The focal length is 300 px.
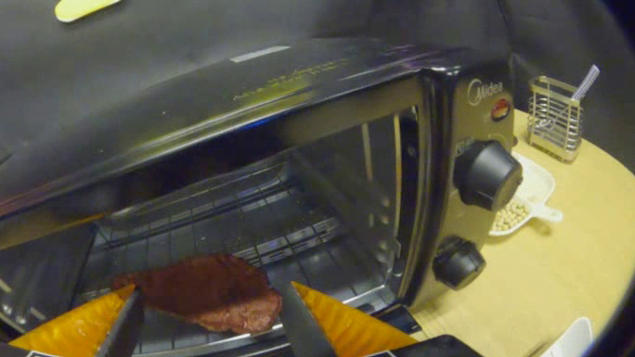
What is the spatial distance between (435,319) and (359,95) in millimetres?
211

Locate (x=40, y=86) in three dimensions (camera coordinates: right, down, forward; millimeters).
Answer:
(-386, -162, 272)

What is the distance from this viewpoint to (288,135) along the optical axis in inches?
3.51

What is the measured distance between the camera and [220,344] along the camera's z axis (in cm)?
16.0

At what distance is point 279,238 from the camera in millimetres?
242

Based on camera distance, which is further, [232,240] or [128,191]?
[232,240]

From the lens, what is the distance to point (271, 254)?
228 millimetres

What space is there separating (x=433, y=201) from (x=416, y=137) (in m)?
0.037

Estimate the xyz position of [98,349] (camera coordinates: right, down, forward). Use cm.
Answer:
(-6.9, 7.3, 6.7)

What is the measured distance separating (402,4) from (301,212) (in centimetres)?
55.4

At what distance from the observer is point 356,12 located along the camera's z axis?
1.549 ft

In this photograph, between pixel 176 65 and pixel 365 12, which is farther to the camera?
pixel 365 12

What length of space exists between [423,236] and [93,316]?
16.5 cm

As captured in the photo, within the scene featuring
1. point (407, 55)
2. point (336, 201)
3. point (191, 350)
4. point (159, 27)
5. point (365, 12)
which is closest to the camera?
point (407, 55)

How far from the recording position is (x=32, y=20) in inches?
8.79

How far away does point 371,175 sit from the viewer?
0.578ft

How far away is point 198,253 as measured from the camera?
23.4 centimetres
